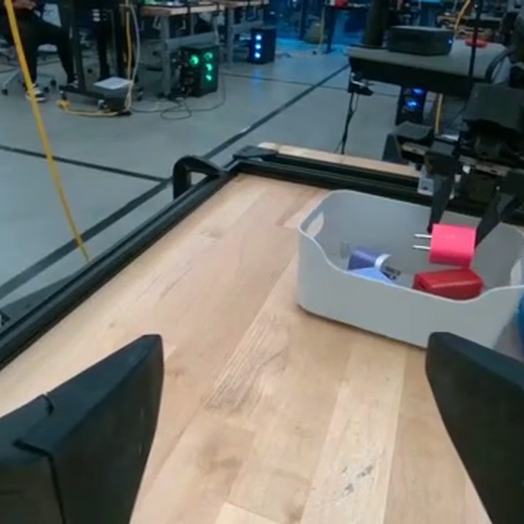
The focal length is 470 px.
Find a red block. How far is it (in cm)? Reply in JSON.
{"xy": [454, 284], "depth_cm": 42.8}
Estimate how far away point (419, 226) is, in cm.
49.3
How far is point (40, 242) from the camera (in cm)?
219.6
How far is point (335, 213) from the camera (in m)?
0.507
